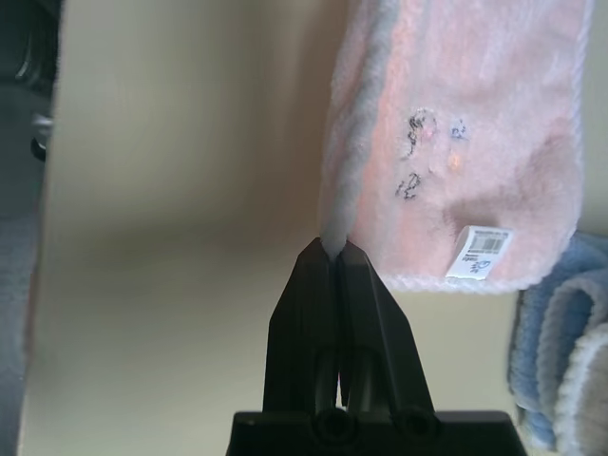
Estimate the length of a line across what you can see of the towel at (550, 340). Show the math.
True size ≈ 11.0 cm
Edges: (523, 408), (594, 236)
Size in the image = √((594 - 523)² + (408 - 236)²) = 186 px
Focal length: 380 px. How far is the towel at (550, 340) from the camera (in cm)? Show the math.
Distance from the camera = focal length · true size / size in the image = 380 · 11.0 / 186 = 22.5 cm
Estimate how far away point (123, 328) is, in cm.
16.5
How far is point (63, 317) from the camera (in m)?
0.16
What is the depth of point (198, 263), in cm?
17.1
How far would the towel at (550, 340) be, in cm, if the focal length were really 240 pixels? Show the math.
Distance from the camera = focal length · true size / size in the image = 240 · 11.0 / 186 = 14.2 cm
